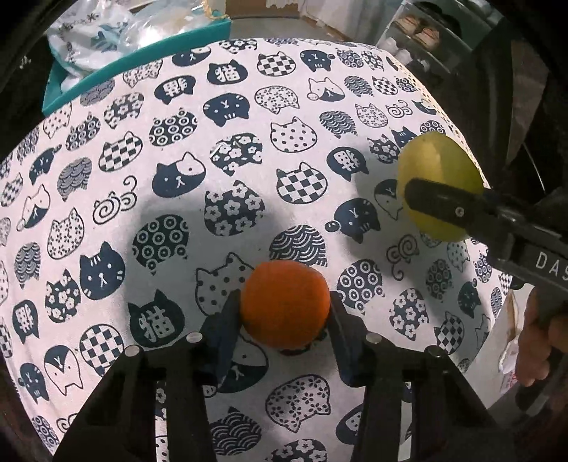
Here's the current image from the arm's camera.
- Estimate the distance from the camera to the surface at (321, 220). I need it in inches. Reply in plain English.
- Along the camera's viewing axis, the surface at (321, 220) is 6.1 inches out.
- Which is closer to where the photo was taken from, the surface at (374, 161) or the cat-print tablecloth at (249, 142)? Reply in plain English.
- In the depth comparison of the surface at (374, 161) and the cat-print tablecloth at (249, 142), the closer one is the cat-print tablecloth at (249, 142).
